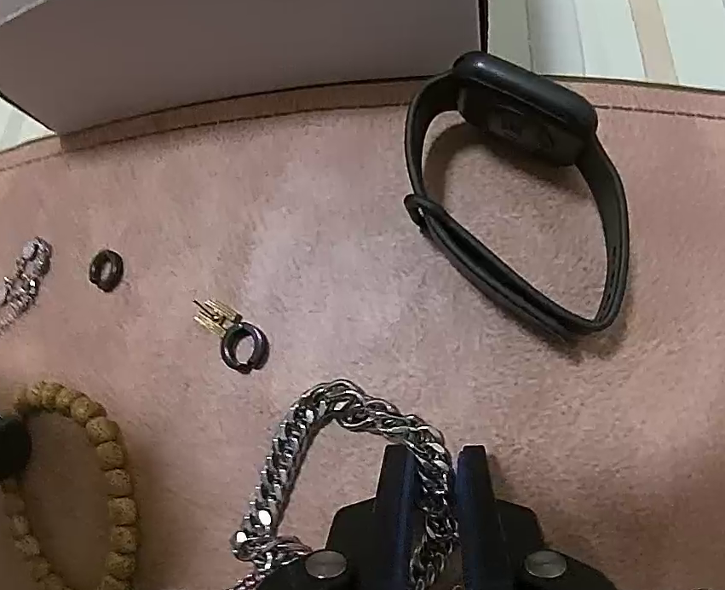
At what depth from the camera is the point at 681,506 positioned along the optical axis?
0.107m

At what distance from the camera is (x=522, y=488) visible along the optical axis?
119 mm

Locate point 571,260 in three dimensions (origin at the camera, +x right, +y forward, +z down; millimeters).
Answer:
(55, 131, -10)

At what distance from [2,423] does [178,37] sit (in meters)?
0.135

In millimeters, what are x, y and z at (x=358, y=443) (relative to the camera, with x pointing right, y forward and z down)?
(-2, 132, 38)

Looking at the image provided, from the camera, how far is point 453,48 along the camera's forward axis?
5.68 inches

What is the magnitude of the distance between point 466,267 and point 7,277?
18.1 cm

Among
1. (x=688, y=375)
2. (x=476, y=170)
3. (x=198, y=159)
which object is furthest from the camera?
(x=198, y=159)

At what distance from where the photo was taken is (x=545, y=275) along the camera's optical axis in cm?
13.1

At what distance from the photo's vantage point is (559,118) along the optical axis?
0.113 meters

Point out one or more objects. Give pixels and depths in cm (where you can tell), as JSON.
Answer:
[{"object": "black watch", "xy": [522, 191], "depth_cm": 13.9}, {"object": "silver chain bracelet", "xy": [300, 447]}]

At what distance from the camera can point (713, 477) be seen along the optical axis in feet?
0.349

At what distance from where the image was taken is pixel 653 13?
5.72 inches

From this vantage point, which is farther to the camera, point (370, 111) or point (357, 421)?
point (370, 111)

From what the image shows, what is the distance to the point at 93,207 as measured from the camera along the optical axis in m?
0.176

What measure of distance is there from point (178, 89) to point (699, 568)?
0.218 meters

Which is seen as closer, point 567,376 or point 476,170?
point 567,376

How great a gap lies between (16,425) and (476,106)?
6.85 inches
